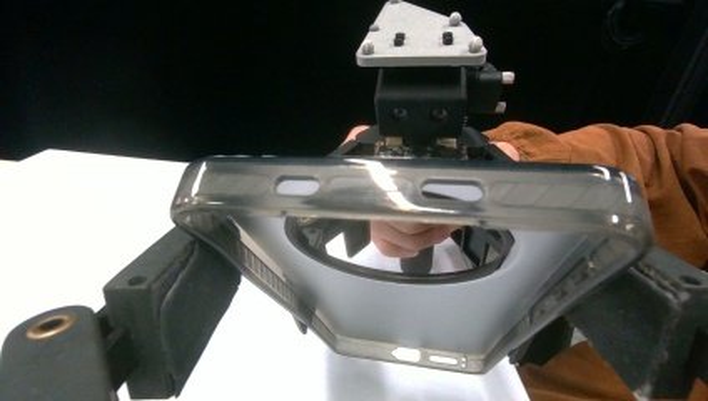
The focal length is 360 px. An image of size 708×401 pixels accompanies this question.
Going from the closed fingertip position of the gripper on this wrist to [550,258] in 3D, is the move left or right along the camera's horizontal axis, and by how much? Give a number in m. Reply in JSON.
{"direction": "right", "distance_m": 0.028}

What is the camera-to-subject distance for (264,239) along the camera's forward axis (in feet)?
0.27

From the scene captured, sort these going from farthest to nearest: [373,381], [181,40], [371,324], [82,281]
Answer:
[181,40]
[82,281]
[373,381]
[371,324]

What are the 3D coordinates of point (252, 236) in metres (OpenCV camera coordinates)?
(-0.023, 0.008, 0.082)

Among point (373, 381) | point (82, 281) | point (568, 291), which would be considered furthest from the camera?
point (82, 281)

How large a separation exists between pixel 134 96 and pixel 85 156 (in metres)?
0.77

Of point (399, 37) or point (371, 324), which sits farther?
point (399, 37)

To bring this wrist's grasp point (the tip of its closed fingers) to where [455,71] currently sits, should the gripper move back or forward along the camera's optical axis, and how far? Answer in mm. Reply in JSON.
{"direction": "forward", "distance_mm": 53}

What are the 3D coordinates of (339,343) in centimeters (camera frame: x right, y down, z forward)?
(-0.7, 6.8, 17.3)

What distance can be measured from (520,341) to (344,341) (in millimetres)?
92

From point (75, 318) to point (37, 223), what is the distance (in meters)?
0.34

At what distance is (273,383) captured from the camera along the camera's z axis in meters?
0.21

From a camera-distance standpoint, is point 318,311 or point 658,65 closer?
point 318,311

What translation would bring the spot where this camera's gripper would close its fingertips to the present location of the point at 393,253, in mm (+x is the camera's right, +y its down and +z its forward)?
(15, 26, 119)

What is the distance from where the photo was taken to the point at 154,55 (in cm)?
104.8

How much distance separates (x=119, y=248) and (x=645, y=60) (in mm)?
1344

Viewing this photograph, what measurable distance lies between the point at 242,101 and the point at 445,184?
115.7cm

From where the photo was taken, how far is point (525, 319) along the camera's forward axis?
0.09 meters

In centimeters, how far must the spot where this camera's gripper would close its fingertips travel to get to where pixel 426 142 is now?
9.3

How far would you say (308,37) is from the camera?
3.467 ft

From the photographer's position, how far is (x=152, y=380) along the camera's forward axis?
0.07m

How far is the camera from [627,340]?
0.07m

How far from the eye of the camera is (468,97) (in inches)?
6.95

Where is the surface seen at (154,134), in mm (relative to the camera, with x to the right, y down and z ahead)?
(-634, -209, 1141)

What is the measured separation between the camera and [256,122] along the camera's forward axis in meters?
1.14

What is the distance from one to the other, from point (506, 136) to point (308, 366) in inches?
9.07

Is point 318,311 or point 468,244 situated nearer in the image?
point 318,311
